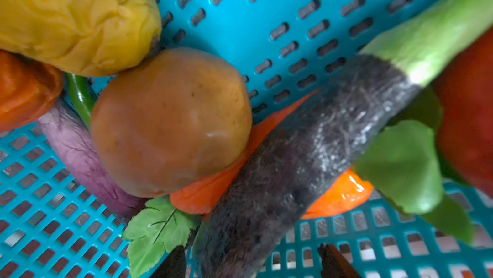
Would an arrow drawn from the gripper pointing away from the yellow fruit at column 51, row 9 aim to the right or left?
Right.
With a gradient filter shading the upper part of the frame, which of the yellow fruit at column 51, row 9 or the dark long vegetable at column 306, row 156 receives heavier shading?
The yellow fruit.
Project the centers of the yellow fruit at column 51, row 9 and the dark long vegetable at column 306, row 156 onto the image's horizontal axis. Which end of the resulting interval, right or left, comes from the yellow fruit at column 51, row 9?
Left.
Tearing strips off a print of this image starting at its top, which of the yellow fruit at column 51, row 9 or the dark long vegetable at column 306, row 156 is torn away first?
The yellow fruit.
